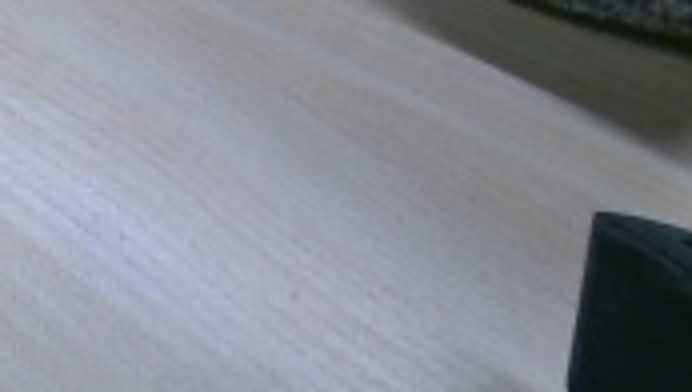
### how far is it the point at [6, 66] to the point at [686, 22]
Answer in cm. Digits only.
11.1

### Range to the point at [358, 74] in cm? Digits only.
15.3

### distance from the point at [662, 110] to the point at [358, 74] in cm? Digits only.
4.8

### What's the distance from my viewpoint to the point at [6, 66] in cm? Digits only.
15.2

